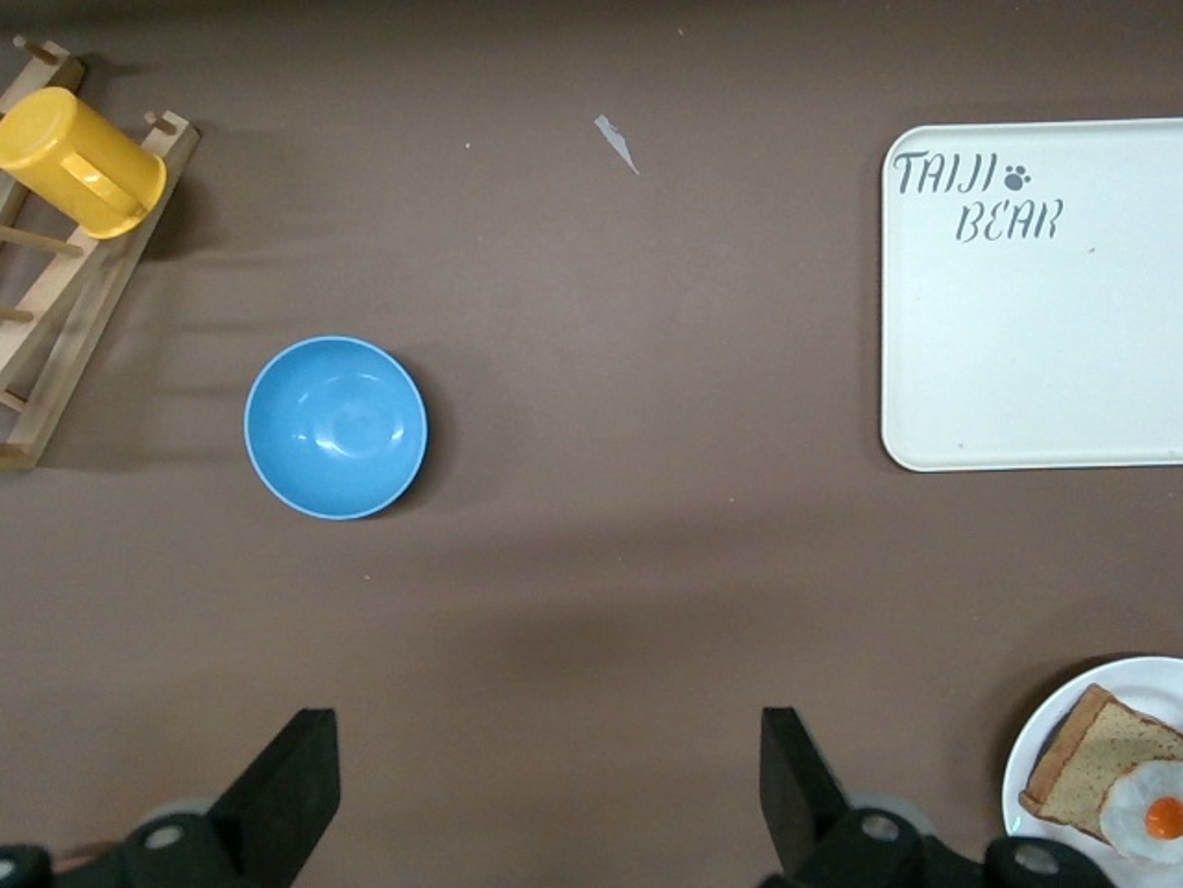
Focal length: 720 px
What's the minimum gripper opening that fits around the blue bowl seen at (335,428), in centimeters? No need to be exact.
13 centimeters
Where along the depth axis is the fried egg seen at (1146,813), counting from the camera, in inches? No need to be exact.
Roughly 22 inches.
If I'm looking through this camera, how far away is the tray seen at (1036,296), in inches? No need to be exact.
It's roughly 22 inches from the lens.
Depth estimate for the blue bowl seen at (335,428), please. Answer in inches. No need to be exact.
Approximately 22 inches.
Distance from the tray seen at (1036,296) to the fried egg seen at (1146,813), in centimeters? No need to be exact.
About 41 centimeters apart.
